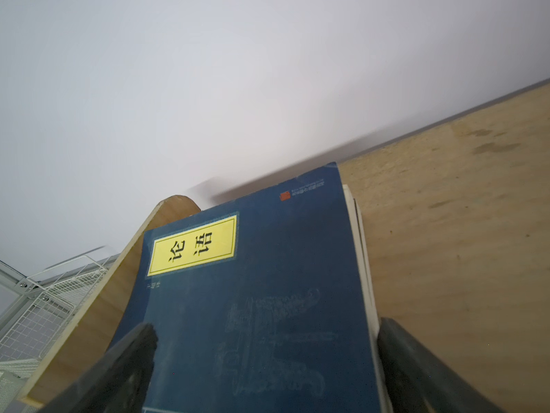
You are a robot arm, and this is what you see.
After a 100 mm push forward along its pointing axis, is the end effector still shy of the yellow label @ [205, 244]? Yes or no?

no

In order to align with the yellow label @ [205, 244], should the arm translate left or right?

left

In which direction and by how much should the end effector translate sideways to align with the navy book @ [251, 293]?

left: 5 mm

